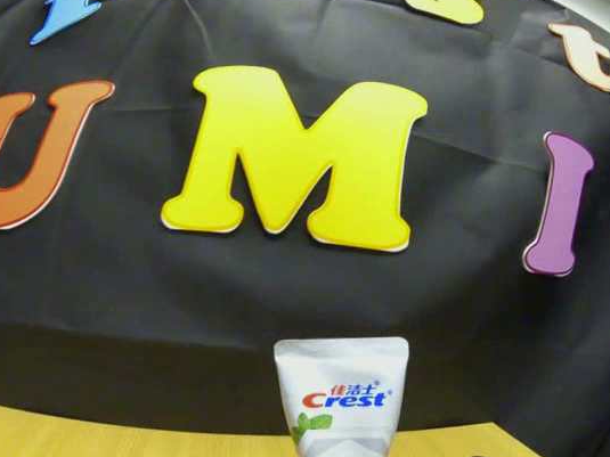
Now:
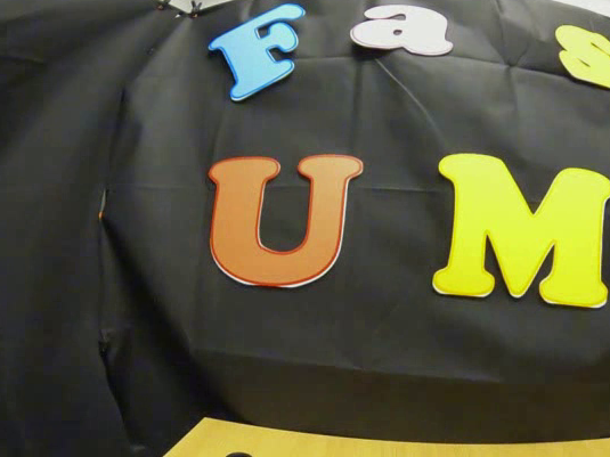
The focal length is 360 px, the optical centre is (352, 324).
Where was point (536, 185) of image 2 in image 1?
[318, 98]
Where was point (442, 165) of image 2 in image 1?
[199, 79]
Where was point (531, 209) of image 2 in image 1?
[305, 123]
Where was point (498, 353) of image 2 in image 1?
[246, 309]
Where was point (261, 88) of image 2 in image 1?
[59, 30]
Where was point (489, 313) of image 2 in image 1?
[238, 257]
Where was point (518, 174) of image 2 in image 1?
[295, 87]
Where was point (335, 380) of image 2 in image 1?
[47, 346]
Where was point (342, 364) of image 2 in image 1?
[54, 325]
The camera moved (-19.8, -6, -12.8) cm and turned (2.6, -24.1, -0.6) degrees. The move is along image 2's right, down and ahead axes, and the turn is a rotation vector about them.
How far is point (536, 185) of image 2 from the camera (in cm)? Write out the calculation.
Match in image 1: (318, 98)
Lens distortion: too large to triangulate
Depth ≈ 54.8 cm
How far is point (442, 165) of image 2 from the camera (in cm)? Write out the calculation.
Match in image 1: (199, 79)
Lens distortion: too large to triangulate
Depth ≈ 56.6 cm
